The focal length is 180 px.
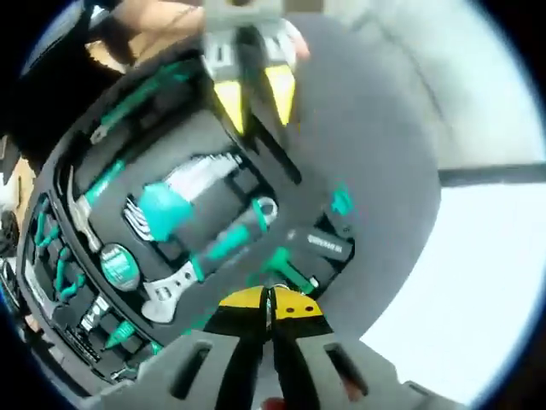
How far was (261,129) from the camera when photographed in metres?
0.184

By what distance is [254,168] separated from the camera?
183 mm

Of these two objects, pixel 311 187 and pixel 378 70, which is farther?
pixel 378 70

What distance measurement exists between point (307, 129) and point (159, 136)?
192 millimetres

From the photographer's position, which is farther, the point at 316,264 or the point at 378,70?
the point at 378,70

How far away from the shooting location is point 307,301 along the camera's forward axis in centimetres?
8.5

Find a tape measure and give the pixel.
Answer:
(117,265)

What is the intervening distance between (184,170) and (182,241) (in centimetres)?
6.9

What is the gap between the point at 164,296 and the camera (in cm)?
15.0

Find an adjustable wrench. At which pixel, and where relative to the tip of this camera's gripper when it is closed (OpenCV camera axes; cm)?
(212, 256), offset (-6.9, -0.4, 4.0)

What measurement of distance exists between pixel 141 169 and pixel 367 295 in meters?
0.393

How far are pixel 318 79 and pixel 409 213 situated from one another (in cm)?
33.2

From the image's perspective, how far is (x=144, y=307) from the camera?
141 millimetres

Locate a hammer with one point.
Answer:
(90, 200)

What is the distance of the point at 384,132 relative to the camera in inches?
11.47

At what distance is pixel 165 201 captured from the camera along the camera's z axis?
0.154 meters

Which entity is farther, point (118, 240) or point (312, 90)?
point (312, 90)

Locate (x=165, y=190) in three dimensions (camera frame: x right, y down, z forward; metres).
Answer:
(-0.103, -0.014, 0.154)

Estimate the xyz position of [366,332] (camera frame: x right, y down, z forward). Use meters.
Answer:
(0.215, 0.290, 0.289)

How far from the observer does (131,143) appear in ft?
0.464
